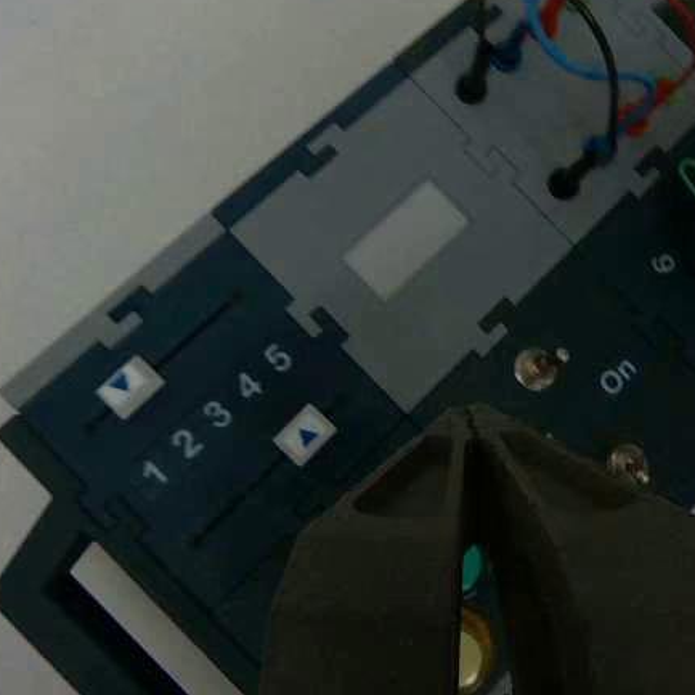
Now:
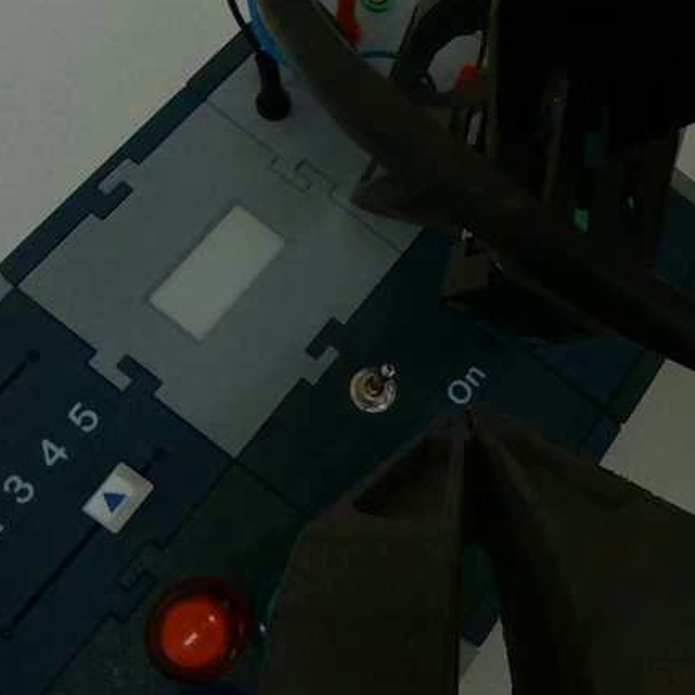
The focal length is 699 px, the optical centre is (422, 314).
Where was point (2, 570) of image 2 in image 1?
[198, 484]
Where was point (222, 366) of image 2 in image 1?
[402, 328]
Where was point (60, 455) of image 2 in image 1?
[255, 389]
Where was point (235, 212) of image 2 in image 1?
[425, 187]
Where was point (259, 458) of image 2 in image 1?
[427, 416]
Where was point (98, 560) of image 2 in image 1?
[280, 488]
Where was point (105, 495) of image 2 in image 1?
[300, 430]
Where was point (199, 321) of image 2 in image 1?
[386, 284]
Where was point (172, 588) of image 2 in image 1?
hidden
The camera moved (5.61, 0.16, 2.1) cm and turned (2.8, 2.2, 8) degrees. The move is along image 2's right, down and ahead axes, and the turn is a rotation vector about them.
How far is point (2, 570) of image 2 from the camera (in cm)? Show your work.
Match in image 1: (198, 484)
Lens distortion: small
With the camera's turn undone = (198, 484) rotated by (-2.8, -2.2, -8) degrees = (194, 555)
Disparity in x = 194 - 2 = 192 px
Pixels from centre = 194 - 422 = -228 px
Depth = (focal length · move right - pixels from centre · move ahead) / disparity = (699 · 5.61 - (-228) · 2.1) / 192 = (3921.39 - (-478.8)) / 192 = 4400.19 / 192 = 22.9 cm
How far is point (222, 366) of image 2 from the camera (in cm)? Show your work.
Match in image 1: (402, 328)
Lens distortion: small
With the camera's turn undone = (402, 328) rotated by (-2.8, -2.2, -8) degrees = (380, 367)
Disparity in x = 380 - 222 = 158 px
Pixels from centre = 380 - 422 = -42 px
Depth = (focal length · move right - pixels from centre · move ahead) / disparity = (699 · 5.61 - (-42) · 2.1) / 158 = (3921.39 - (-88.2)) / 158 = 4009.59 / 158 = 25.4 cm
